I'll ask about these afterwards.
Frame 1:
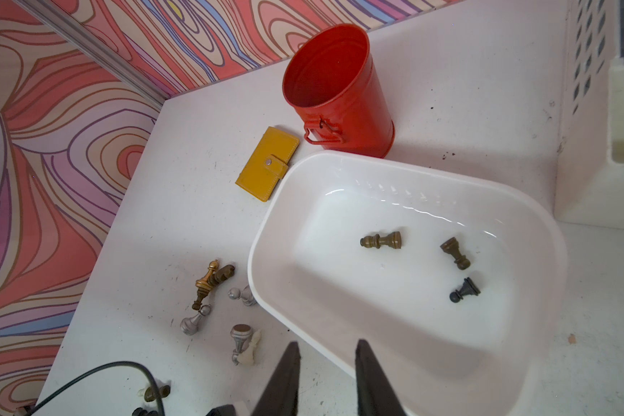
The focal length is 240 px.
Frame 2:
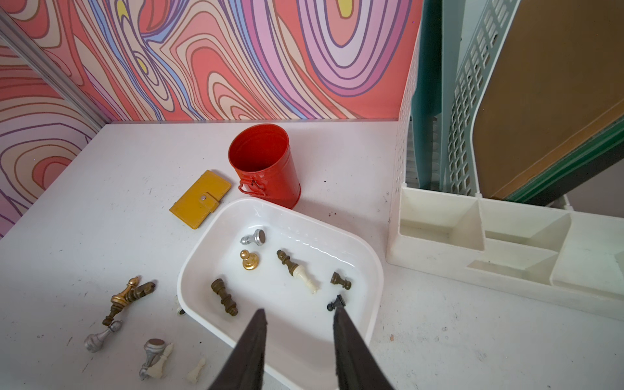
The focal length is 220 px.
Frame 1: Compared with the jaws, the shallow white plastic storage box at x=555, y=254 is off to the right.
